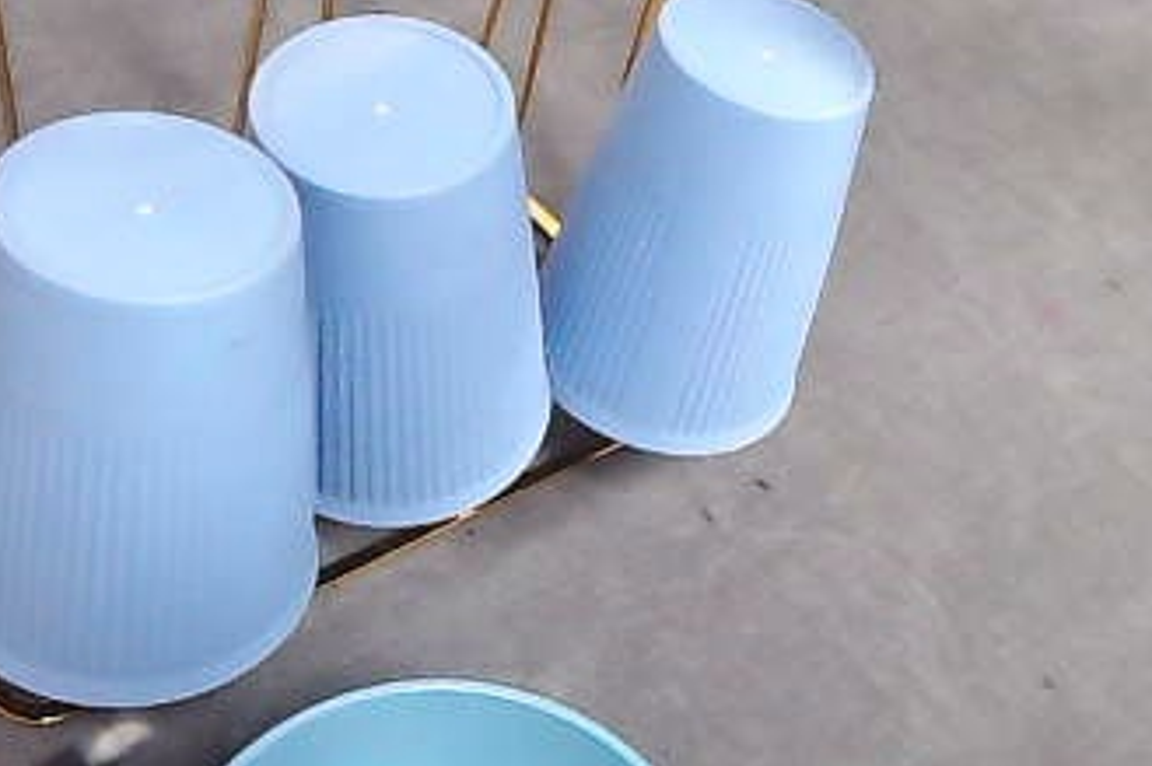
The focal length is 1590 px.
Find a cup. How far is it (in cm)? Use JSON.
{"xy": [127, 554], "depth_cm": 31.9}
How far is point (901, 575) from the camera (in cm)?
49.4
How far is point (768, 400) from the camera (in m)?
0.442
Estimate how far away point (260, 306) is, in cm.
29.9
